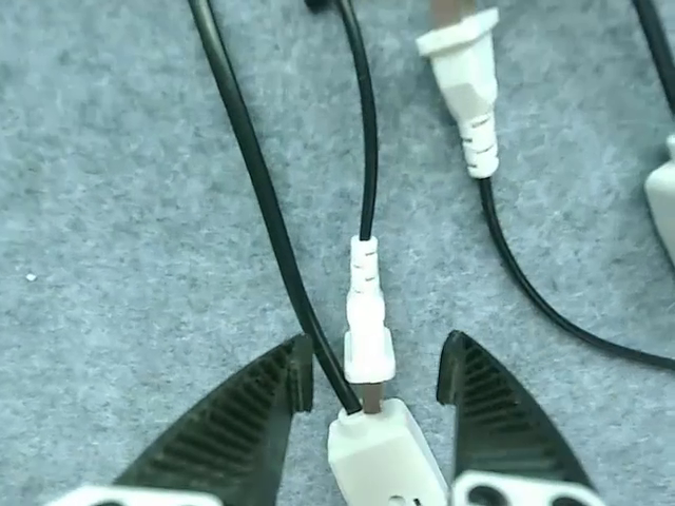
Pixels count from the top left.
| distance between the spot at pixel (95, 30) and the spot at pixel (75, 185) (centimeters) | 4 |
| proximity winner the spot at pixel (659, 76) vs the spot at pixel (631, 294) | spot at pixel (659, 76) |
| front-most of the spot at pixel (176, 237), the spot at pixel (216, 60) | spot at pixel (216, 60) |
| camera range to the spot at pixel (75, 185) (centimeters) | 13 |
| farther item, the spot at pixel (502, 303) vs the spot at pixel (95, 30) | spot at pixel (502, 303) |
